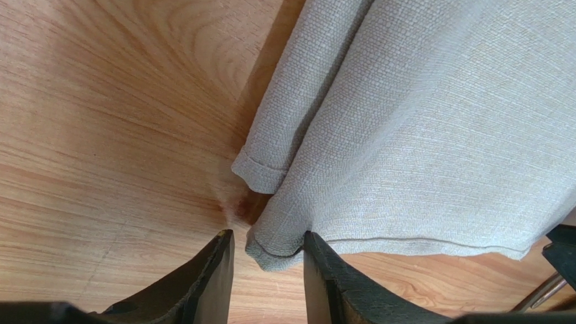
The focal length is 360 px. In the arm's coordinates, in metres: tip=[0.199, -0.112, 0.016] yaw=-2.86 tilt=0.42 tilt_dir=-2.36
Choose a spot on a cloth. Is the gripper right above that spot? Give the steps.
Cloth: at (431, 145)
Going straight down, the gripper lands at: (268, 240)
Error right in the image ≈ 0.082 m
Error up in the image ≈ 0.023 m
Image right, in the arm's axes = (cos(yaw), sin(yaw)) = (cos(-2.86), sin(-2.86)) = (-0.961, -0.278)
Image up, in the arm's axes = (-sin(yaw), cos(yaw)) = (0.278, -0.961)
Move = error right × image right + error up × image up = 0.082 × (-0.961, -0.278) + 0.023 × (0.278, -0.961) = (-0.072, -0.045) m
New position = tip + move = (0.199, -0.112) + (-0.072, -0.045) = (0.127, -0.157) m
Length of the move = √((-0.072)² + (-0.045)²) = 0.085 m
Lined up (within 0.02 m)? 0.085 ≥ 0.02, so no
